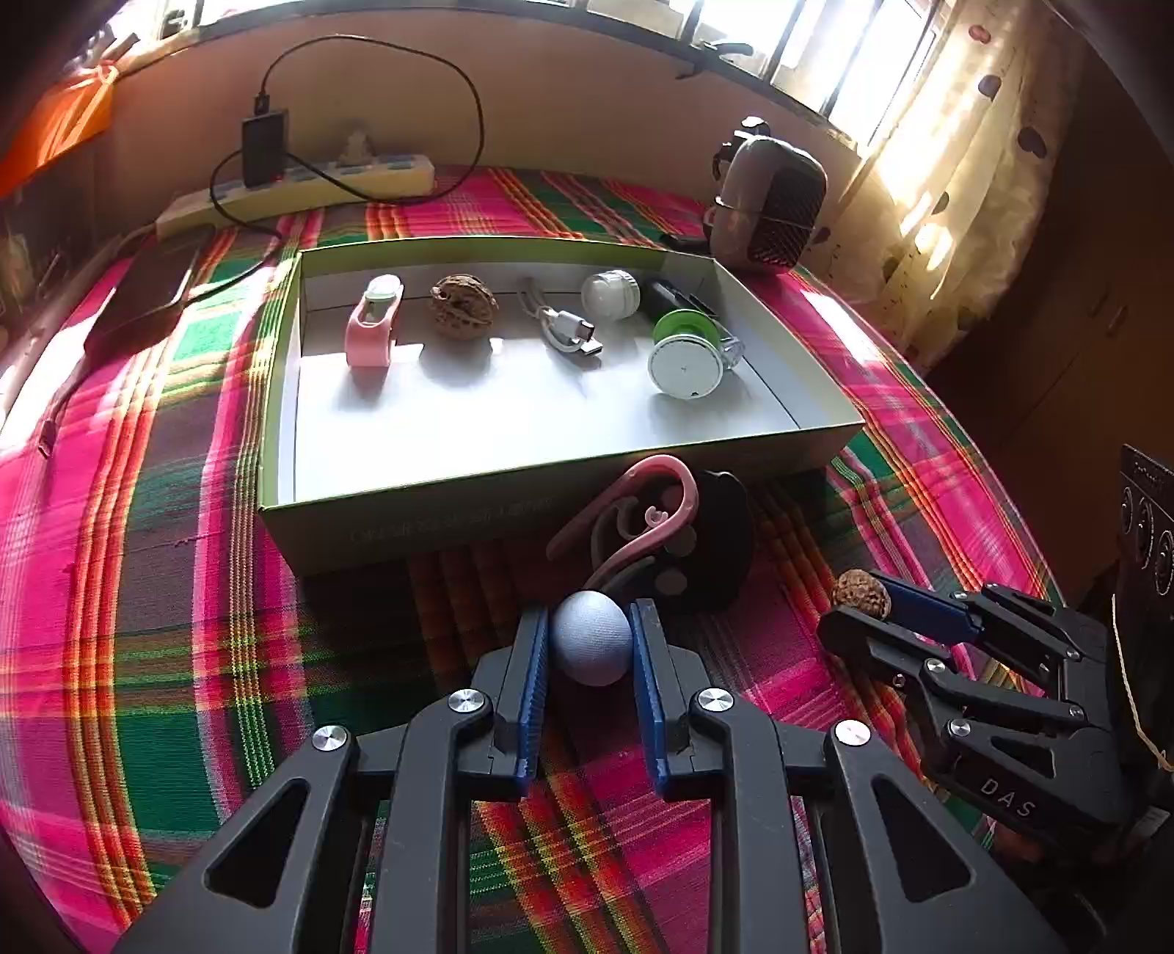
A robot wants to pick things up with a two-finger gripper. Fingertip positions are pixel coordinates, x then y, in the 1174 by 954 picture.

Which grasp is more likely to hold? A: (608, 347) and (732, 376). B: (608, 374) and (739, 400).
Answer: B

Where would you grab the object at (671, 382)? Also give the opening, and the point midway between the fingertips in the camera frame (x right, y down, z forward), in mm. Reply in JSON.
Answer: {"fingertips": [[610, 363], [739, 409]], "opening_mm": 66, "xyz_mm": [42, -52, 203]}

